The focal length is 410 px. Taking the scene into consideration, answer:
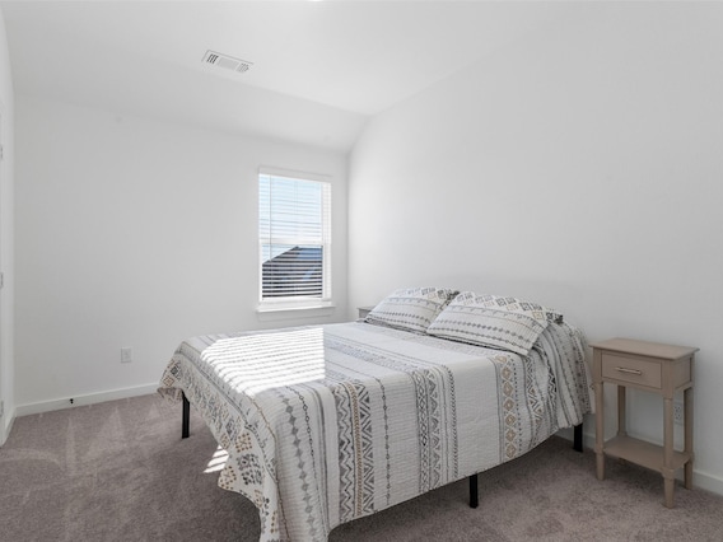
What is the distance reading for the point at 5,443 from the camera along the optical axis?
2.46m

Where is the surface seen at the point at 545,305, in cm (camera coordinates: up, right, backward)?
(-23, 122, -278)

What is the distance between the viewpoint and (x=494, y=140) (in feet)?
10.1

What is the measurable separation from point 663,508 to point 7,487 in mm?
3166

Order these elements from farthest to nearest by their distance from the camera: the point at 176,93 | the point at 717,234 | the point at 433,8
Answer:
the point at 176,93 > the point at 433,8 > the point at 717,234

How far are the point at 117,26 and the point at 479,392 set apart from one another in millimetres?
3133

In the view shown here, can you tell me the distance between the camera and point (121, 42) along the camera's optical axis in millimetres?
2785

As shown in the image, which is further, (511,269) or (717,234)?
(511,269)

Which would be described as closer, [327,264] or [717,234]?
[717,234]

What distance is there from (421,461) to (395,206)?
2699mm

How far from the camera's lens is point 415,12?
8.48 feet

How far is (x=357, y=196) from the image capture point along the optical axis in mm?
4514

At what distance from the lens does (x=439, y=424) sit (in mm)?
1770

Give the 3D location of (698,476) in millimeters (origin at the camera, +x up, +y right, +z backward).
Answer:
(-1032, 1687, -2128)

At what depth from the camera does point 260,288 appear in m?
4.08

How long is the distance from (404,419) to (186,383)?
4.50ft

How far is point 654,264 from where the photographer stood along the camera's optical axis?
2268 millimetres

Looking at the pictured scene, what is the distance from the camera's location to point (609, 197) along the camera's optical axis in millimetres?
2453

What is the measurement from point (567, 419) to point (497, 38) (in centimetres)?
252

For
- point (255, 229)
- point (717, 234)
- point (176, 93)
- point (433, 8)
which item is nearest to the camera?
point (717, 234)

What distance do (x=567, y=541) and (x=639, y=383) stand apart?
0.83 meters

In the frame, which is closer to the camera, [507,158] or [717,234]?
[717,234]

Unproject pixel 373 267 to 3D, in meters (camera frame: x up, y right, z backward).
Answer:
(0.03, 0.12, -4.28)
